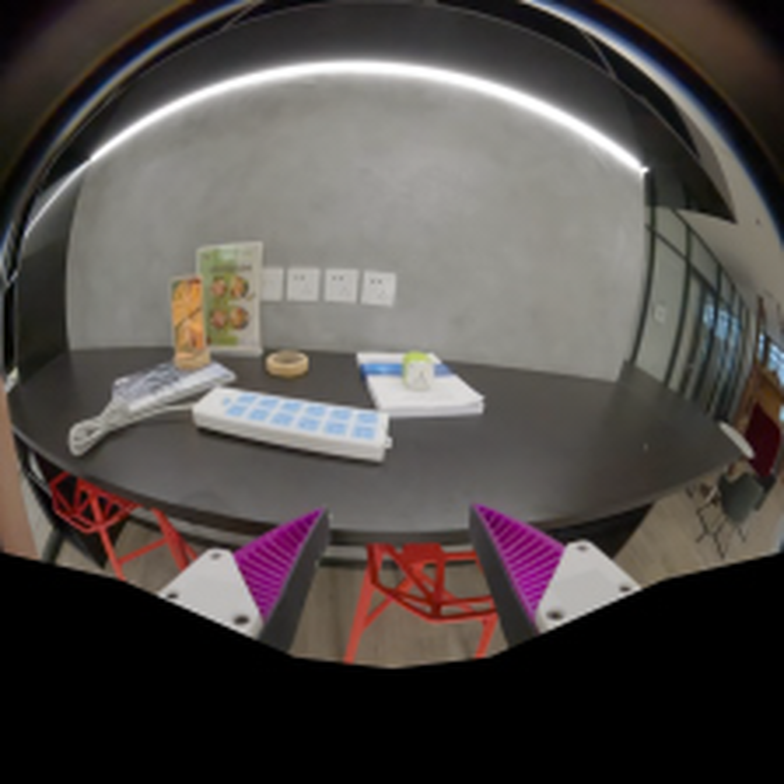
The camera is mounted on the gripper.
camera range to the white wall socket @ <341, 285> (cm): 77.3
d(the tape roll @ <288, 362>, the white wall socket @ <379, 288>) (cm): 30.6
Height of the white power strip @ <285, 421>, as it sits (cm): 3.9
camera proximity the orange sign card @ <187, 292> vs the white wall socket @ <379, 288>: orange sign card
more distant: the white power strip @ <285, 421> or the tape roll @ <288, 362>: tape roll
